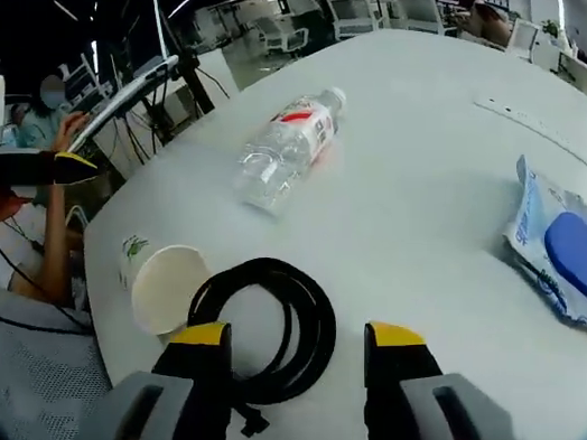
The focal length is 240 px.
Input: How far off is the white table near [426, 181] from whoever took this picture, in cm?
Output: 19.1 centimetres
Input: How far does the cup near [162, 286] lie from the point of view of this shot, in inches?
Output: 5.8 inches
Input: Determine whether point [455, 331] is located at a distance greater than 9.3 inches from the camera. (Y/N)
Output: N
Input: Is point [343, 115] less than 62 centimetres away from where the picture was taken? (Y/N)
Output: Y
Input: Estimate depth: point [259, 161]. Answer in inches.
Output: 7.9 inches
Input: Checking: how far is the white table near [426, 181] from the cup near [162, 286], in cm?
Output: 23.5 centimetres
